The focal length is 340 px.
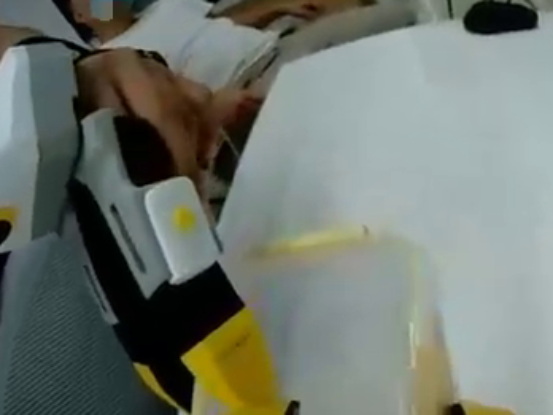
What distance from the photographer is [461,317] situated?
165 mm

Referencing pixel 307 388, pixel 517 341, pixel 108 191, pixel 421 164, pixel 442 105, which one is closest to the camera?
pixel 108 191

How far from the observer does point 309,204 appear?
287 millimetres

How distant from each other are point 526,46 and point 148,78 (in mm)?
383

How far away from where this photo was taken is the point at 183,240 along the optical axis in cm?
9.9

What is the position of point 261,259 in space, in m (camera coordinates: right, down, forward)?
(-0.013, 0.043, 0.279)

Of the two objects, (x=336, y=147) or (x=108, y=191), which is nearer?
(x=108, y=191)

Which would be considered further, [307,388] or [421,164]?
[421,164]

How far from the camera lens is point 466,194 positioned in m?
0.21

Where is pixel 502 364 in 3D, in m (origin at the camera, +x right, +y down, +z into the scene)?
(0.118, 0.084, 0.136)

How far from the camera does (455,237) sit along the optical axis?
0.645ft

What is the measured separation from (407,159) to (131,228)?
224mm

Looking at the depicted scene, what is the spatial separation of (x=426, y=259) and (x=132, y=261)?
0.17m

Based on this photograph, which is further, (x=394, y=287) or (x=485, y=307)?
(x=394, y=287)

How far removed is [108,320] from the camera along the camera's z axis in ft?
0.51

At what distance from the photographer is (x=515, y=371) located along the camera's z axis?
0.13 metres

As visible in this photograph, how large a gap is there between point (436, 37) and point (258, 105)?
364 millimetres

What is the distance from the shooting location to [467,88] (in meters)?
0.28

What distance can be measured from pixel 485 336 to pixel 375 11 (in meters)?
0.98

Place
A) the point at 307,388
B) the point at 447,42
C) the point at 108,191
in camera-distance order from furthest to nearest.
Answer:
the point at 447,42 → the point at 307,388 → the point at 108,191

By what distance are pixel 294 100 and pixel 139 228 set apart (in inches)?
13.85

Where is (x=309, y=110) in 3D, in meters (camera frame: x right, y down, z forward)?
(0.034, -0.114, 0.383)

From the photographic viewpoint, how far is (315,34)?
854 mm
